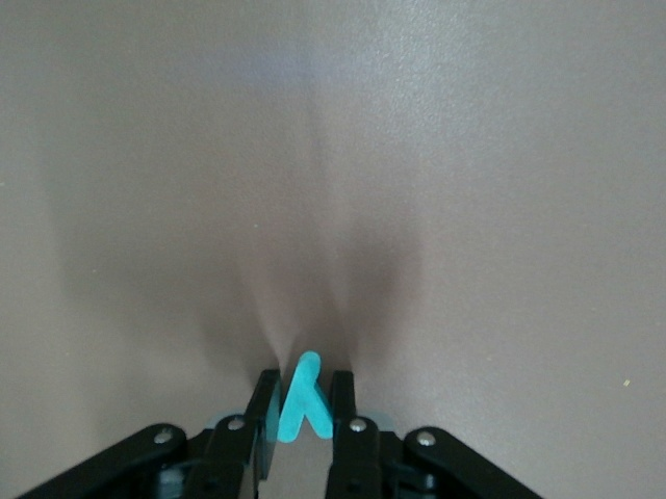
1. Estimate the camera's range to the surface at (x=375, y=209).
15.0 cm
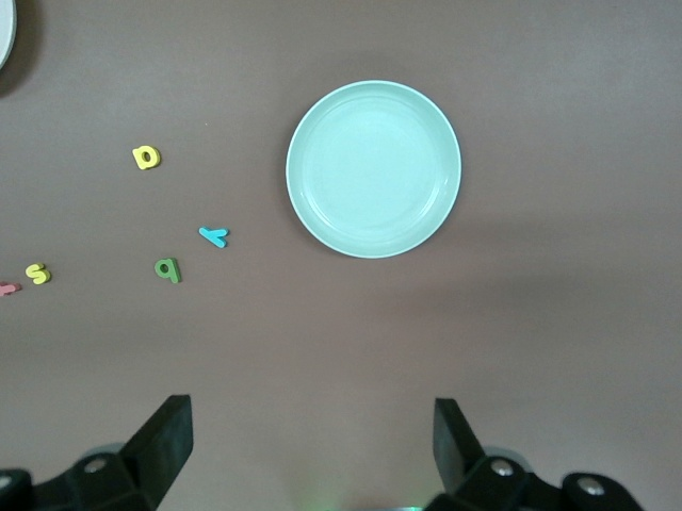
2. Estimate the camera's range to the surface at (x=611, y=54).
46.4 cm
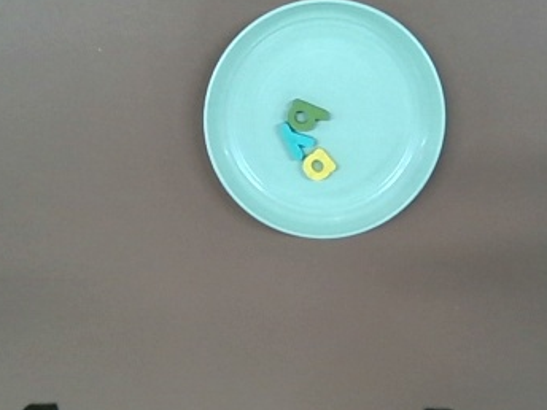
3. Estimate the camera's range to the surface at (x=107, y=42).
52.1 cm
